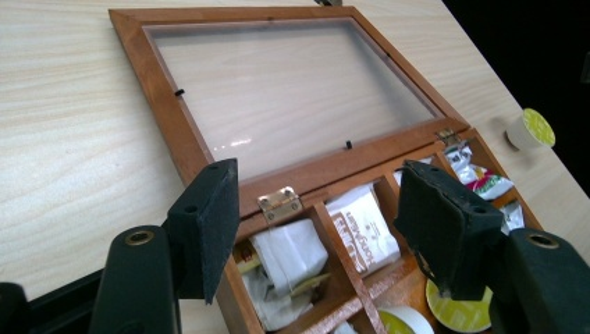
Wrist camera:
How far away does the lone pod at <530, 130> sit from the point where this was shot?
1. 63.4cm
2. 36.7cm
2. 36.7cm
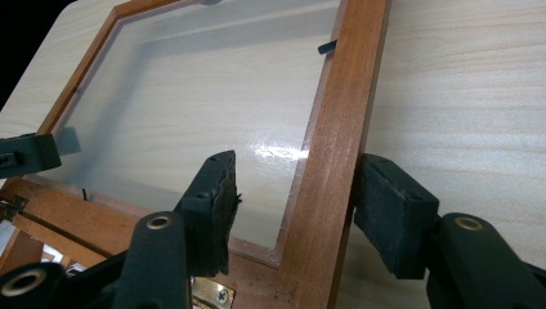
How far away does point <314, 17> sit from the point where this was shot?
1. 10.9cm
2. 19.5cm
2. 19.5cm
